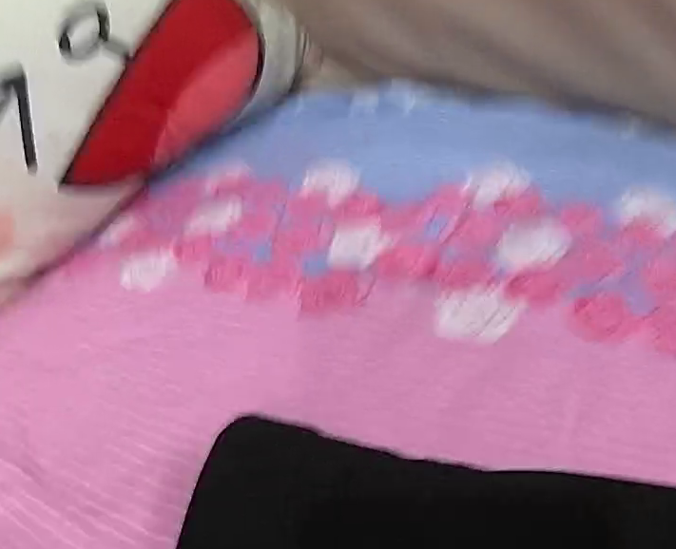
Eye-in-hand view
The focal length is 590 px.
Estimate the distance between the camera and the pink sheet at [29, 384]. In centimeters, please. Leave out the unit. 28.7
The surface at [633, 462] is further than the surface at [633, 505] by how much? In centimeters, please. Leave out the unit. 2.8
What's the depth to the surface at [517, 195]? In centimeters, please. Leave out the unit. 32.4
